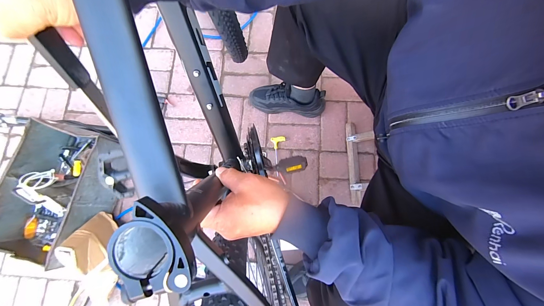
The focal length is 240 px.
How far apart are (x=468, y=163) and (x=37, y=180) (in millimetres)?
1039

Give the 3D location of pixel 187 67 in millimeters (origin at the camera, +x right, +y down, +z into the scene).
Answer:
(-138, -139, 393)

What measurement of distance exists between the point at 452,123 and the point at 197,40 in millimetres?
365

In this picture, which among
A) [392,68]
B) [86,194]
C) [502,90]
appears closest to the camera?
[502,90]

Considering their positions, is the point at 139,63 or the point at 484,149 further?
the point at 484,149

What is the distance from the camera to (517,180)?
7.76 inches

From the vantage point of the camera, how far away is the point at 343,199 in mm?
839

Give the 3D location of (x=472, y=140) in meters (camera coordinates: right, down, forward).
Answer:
(0.192, -0.012, 0.230)

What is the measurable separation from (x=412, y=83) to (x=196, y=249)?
283 millimetres

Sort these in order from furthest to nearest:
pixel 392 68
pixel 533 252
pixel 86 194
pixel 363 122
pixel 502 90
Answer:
pixel 363 122 → pixel 86 194 → pixel 392 68 → pixel 502 90 → pixel 533 252

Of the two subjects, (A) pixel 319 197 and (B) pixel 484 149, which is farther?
(A) pixel 319 197

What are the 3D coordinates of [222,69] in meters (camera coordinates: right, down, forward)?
(-0.199, -0.335, 0.970)

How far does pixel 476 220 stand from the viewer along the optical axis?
0.23 metres

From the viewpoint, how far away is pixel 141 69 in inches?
6.94

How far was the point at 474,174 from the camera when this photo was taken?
8.76 inches

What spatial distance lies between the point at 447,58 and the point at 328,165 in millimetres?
654

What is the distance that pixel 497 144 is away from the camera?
21.5cm

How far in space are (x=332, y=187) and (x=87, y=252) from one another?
0.75 metres

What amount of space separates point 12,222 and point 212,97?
83.8 centimetres

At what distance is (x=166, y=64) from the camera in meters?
0.97

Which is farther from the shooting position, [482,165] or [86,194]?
[86,194]

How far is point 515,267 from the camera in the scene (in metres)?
0.20

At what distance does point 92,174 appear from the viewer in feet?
2.32
